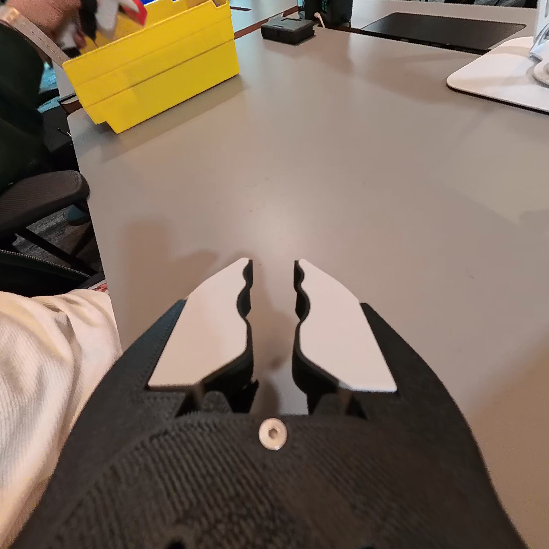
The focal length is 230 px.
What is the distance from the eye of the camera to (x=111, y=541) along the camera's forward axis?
0.037m

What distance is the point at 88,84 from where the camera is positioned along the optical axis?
34.4cm

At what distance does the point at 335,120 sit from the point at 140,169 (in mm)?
286

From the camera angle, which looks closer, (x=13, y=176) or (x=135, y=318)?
(x=135, y=318)

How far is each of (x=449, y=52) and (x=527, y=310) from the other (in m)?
0.428

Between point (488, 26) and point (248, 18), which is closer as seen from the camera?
point (488, 26)

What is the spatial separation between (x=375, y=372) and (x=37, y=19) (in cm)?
61.7

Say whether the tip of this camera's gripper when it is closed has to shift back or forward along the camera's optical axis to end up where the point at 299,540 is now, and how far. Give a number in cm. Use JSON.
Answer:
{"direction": "back", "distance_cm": 10.8}

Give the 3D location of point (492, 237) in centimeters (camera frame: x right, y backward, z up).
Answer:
(17.5, -18.5, 3.0)

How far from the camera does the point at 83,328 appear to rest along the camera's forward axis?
9.20 inches

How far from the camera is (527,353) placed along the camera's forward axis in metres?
0.141

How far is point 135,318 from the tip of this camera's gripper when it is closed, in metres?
0.144

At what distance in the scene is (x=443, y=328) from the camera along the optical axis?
0.157 meters

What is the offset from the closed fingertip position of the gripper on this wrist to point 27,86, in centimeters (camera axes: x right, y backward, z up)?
(-37.6, -20.6, 28.0)

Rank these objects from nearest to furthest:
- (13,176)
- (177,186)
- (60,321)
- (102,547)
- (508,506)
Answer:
(102,547) < (508,506) < (60,321) < (177,186) < (13,176)

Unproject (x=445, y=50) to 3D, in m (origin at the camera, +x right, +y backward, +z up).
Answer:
(0.266, -0.359, 0.348)

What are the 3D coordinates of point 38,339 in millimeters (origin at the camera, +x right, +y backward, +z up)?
(-206, -201, -57)

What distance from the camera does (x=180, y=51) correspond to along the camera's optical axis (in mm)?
378

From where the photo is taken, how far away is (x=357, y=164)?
26.0cm

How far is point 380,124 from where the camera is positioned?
0.291 meters

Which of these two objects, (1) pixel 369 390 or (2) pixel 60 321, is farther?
(2) pixel 60 321

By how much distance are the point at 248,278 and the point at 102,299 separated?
0.849 feet

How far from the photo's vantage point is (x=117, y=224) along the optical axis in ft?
0.920

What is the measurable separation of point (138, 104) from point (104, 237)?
0.920ft

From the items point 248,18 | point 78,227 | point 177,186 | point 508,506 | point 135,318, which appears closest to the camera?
point 508,506

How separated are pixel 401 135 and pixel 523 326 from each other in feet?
0.764

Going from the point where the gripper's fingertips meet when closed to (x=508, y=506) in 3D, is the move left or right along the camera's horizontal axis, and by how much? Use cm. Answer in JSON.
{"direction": "right", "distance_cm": 11.3}
